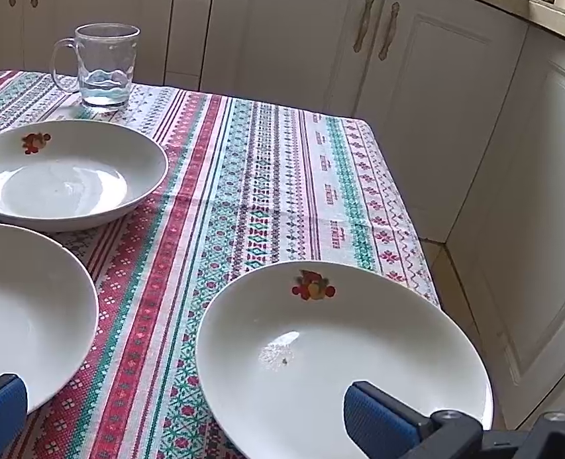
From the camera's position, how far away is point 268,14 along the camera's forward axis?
1071 millimetres

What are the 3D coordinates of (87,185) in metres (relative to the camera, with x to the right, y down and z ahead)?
(-0.177, -0.043, 0.428)

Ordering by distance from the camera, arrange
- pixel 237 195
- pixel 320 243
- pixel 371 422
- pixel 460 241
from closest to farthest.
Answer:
1. pixel 371 422
2. pixel 320 243
3. pixel 237 195
4. pixel 460 241

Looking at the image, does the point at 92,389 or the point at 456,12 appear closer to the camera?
the point at 92,389

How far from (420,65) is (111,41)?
2.713 ft

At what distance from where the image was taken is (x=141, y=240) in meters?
0.377

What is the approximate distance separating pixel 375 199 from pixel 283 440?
0.317m

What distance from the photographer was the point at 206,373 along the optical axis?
0.251m

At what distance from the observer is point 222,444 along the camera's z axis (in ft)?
0.816

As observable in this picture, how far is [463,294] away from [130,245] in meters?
1.068

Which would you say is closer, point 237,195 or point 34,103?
point 237,195

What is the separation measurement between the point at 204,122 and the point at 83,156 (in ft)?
0.592

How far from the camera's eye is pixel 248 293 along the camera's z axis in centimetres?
31.5

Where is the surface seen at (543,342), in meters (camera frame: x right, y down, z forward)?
(0.521, 0.204, 0.856)

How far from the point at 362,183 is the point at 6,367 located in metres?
0.409

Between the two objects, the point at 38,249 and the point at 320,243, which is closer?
the point at 38,249

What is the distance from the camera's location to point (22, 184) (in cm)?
40.4

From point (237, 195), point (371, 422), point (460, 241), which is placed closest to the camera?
point (371, 422)

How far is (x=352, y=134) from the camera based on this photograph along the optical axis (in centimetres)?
65.4

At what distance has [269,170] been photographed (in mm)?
527

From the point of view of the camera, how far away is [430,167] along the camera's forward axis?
1.278 meters

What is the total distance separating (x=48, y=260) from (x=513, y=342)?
0.962 m

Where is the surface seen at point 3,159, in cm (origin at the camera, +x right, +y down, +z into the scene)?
(-25.9, -7.2, 41.1)
